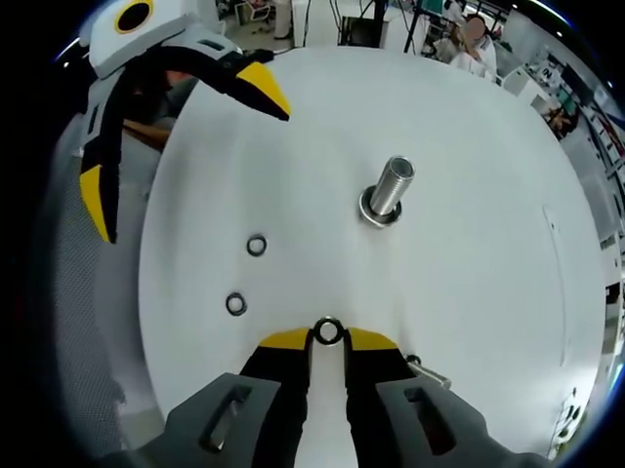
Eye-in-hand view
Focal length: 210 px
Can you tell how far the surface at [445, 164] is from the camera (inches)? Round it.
8 in or so.
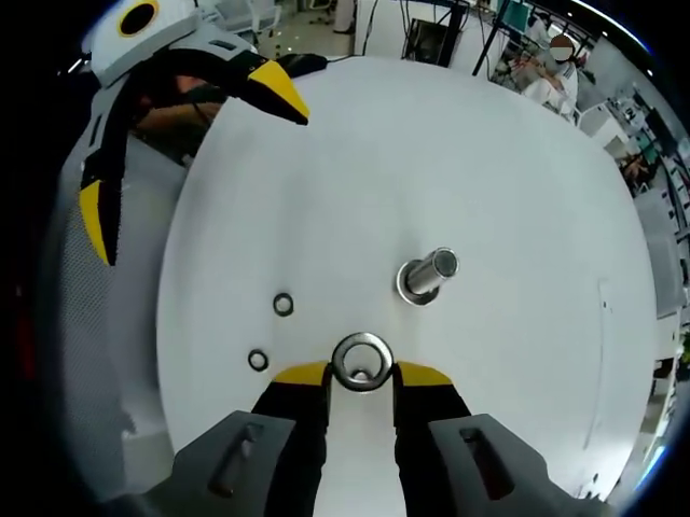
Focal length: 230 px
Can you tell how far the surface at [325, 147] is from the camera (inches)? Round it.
9 in or so.
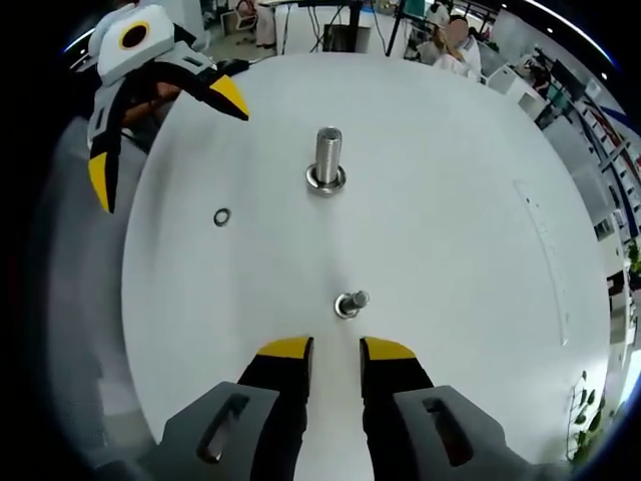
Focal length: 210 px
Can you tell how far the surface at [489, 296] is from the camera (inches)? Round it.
7 in or so.
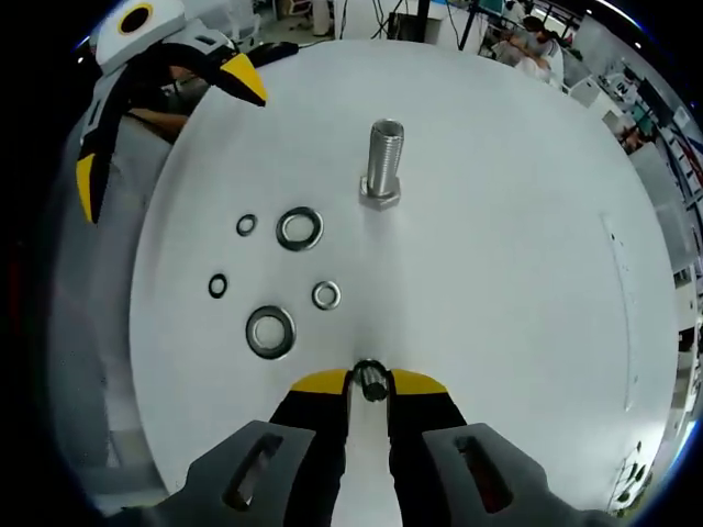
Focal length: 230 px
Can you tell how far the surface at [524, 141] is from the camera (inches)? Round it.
8 in or so.
